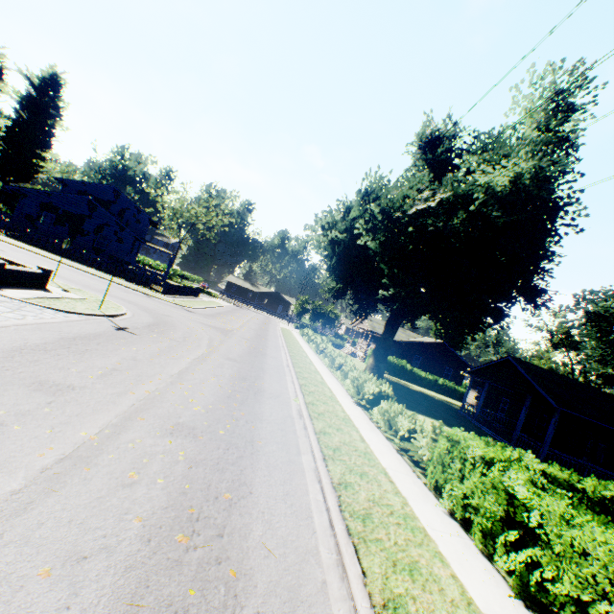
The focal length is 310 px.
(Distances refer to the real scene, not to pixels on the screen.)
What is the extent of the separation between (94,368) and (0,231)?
30858 millimetres

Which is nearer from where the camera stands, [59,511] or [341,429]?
[59,511]

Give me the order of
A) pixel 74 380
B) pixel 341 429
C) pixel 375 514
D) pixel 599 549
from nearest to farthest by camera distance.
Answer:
1. pixel 599 549
2. pixel 375 514
3. pixel 74 380
4. pixel 341 429

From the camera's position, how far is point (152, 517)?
4039 mm

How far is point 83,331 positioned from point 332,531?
9.88 metres

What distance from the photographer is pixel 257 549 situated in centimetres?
420

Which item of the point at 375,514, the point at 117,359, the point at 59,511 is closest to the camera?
the point at 59,511

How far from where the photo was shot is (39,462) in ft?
13.8

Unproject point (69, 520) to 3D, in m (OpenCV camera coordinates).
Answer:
(-2.76, 2.48, 3.56)

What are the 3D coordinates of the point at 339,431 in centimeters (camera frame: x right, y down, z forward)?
(104, 402, 995)

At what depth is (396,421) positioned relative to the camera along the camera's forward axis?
11.4 meters

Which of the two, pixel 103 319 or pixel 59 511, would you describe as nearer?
pixel 59 511

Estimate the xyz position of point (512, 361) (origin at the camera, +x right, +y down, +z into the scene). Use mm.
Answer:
(14600, 3846, 21781)

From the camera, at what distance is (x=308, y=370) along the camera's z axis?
61.6 ft

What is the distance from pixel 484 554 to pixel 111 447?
7.29 metres

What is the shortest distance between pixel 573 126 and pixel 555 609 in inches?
923

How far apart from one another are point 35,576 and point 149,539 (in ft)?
3.56

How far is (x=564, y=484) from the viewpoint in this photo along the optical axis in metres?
7.86

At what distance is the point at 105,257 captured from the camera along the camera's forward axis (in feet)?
112

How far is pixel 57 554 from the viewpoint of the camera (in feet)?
10.4

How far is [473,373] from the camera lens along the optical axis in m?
27.3

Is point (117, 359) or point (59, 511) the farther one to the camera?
point (117, 359)

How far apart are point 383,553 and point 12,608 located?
4606mm
